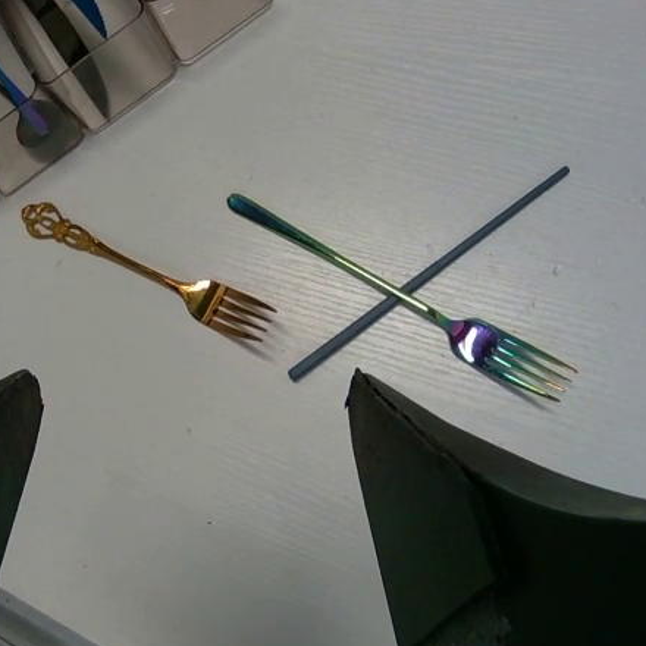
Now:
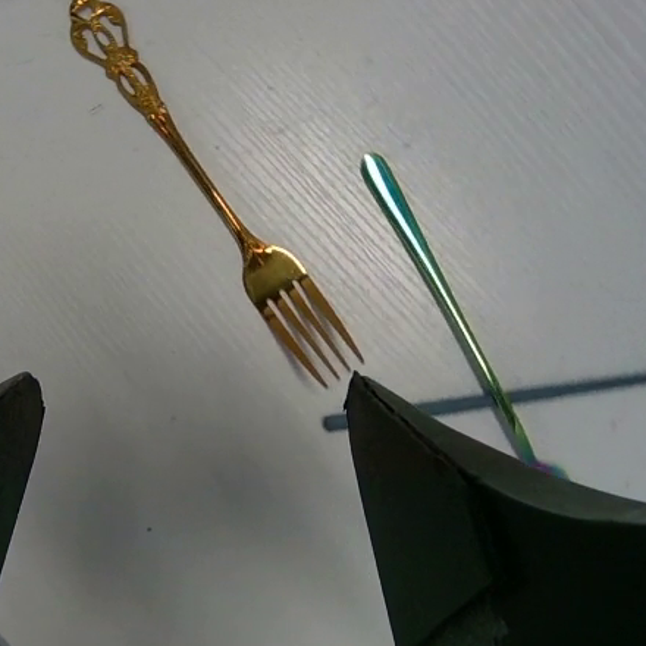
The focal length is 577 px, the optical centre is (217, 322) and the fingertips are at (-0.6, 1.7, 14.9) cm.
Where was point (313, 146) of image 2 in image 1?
[194, 211]
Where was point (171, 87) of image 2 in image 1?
[96, 227]
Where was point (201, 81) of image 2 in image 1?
[113, 213]
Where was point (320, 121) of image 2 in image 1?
[191, 195]
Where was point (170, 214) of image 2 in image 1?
[126, 298]
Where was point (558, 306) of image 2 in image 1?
[404, 216]
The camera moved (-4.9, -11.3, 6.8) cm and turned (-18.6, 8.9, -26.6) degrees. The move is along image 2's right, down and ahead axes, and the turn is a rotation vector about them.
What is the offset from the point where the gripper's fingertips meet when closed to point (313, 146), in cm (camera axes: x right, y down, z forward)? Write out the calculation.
Same point in image 1: (194, 211)
Lens distortion: small
Without the rotation = (194, 211) rotated by (18.6, -8.9, 26.6) degrees = (204, -21)
Disparity in y = -21 - 146 = -167 px
Pixels from centre = -21 - 322 = -343 px
Depth = (focal length * move down - pixels from centre * move ahead) / disparity = (577 * (-11.3) - (-343) * 6.8) / (-167) = (-6520.1 - (-2332.4)) / (-167) = -4187.7 / (-167) = 25.1 cm
Right of the camera = (x - centre x) * depth / focal length = (313 - 217) * 25.1 / 577 = 4.2 cm
Down from the camera = (y - centre y) * depth / focal length = (146 - 322) * 25.1 / 577 = -7.7 cm
From the fingertips = (right, down, depth) - fingertips = (4.2, -7.7, 25.1) - (-0.6, 1.7, 14.9) = (4.8, -9.4, 10.2) cm
Between the fingers? no
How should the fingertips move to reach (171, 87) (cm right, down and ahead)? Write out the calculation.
Same point in image 1: (96, 227)
Lens distortion: small
Without the rotation = (96, 227) rotated by (18.6, -8.9, 26.6) degrees = (93, -65)
Disparity in y = -65 - 87 = -152 px
Pixels from centre = -65 - 322 = -387 px
Depth = (focal length * move down - pixels from centre * move ahead) / disparity = (577 * (-11.3) - (-387) * 6.8) / (-152) = (-6520.1 - (-2631.6)) / (-152) = -3888.5 / (-152) = 25.6 cm
Right of the camera = (x - centre x) * depth / focal length = (171 - 217) * 25.6 / 577 = -2.0 cm
Down from the camera = (y - centre y) * depth / focal length = (87 - 322) * 25.6 / 577 = -10.4 cm
From the fingertips = (right, down, depth) - fingertips = (-2.0, -10.4, 25.6) - (-0.6, 1.7, 14.9) = (-1.4, -12.1, 10.7) cm
Between the fingers? no
